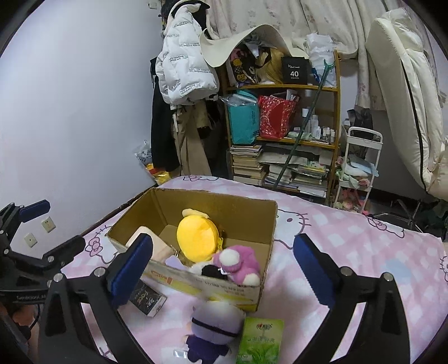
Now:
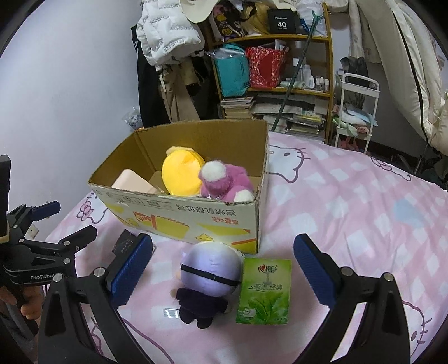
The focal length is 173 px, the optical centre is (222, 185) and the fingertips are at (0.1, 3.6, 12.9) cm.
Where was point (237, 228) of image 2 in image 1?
[242, 297]
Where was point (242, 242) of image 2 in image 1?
[245, 305]
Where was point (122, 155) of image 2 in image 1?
[138, 212]
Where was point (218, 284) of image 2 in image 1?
[223, 336]
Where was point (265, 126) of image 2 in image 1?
[274, 207]
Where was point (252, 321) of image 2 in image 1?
[249, 363]
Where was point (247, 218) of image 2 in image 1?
[252, 294]
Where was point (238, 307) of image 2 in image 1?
[238, 353]
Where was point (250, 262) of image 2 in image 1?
[250, 320]
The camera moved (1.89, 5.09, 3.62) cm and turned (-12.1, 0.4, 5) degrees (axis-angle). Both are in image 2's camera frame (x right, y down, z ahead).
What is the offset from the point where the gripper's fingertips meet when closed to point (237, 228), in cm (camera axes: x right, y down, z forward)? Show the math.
Same point in image 1: (242, 297)
Lens distortion: too large to triangulate
Depth by eye ≈ 16.2 cm
Right of the camera = (x − centre x) × depth ÷ focal length = (237 − 222) × 16.2 ÷ 173 = 1.4 cm
Down from the camera = (y − centre y) × depth ÷ focal length = (228 − 185) × 16.2 ÷ 173 = 4.0 cm
Offset = (right, down, depth) − fingertips = (1.4, 4.0, 16.2) − (0.1, 3.6, 12.9) = (1.3, 0.4, 3.3) cm
Is that point where the fingertips would close? no
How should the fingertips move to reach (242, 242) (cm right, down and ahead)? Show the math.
Same point in image 1: (245, 305)
Lens distortion: too large to triangulate
Depth by eye ≈ 18.4 cm
Right of the camera ≈ 2.1 cm
Down from the camera ≈ 6.3 cm
Offset = (right, down, depth) − fingertips = (2.1, 6.3, 18.4) − (0.1, 3.6, 12.9) = (2.0, 2.7, 5.5) cm
Is that point where the fingertips would close? no
